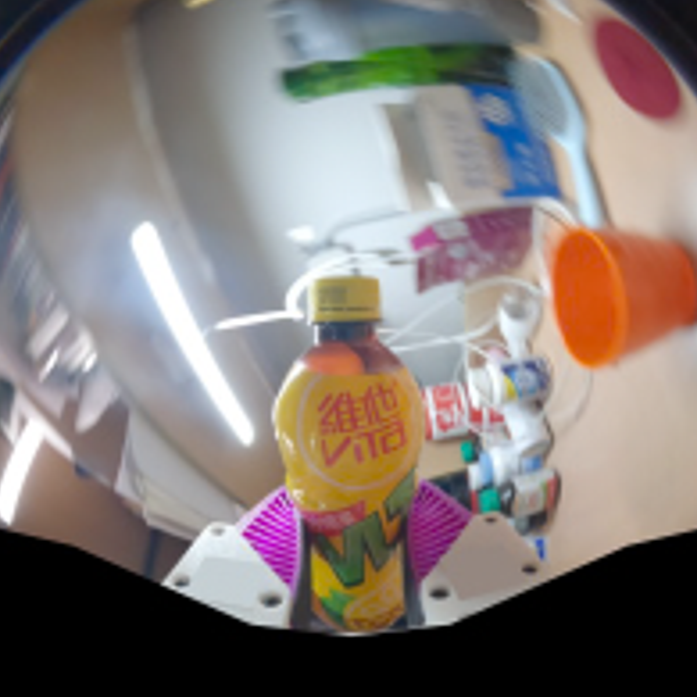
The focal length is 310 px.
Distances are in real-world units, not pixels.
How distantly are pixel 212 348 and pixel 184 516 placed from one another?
9.53 inches

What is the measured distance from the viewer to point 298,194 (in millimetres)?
496

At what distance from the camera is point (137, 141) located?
261 mm

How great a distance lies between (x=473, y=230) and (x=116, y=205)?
1.300ft

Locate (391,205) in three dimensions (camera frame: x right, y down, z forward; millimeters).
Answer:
(74, -250, 504)

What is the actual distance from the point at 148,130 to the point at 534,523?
0.808 metres

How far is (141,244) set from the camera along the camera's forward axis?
245mm

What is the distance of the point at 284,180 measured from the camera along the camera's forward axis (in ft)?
1.572

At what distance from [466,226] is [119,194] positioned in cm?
39.2

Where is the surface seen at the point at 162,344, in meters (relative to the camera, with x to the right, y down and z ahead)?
(-0.205, -0.004, 0.300)

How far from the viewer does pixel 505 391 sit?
0.347m

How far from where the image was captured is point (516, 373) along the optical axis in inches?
13.82

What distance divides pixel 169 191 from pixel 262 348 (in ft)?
1.417

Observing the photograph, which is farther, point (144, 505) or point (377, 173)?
point (377, 173)

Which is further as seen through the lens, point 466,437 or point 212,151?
point 466,437

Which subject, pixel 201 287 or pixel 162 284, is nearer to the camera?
pixel 162 284

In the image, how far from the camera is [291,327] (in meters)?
0.671

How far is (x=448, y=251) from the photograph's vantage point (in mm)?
318

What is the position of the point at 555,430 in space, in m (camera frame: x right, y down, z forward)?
(0.276, 0.109, 0.338)

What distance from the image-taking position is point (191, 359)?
1.026 feet

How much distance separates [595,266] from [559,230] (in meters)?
0.140

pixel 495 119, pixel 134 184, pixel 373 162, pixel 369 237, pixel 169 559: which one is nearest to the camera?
pixel 495 119

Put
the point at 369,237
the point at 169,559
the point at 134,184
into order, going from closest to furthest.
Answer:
the point at 134,184, the point at 369,237, the point at 169,559
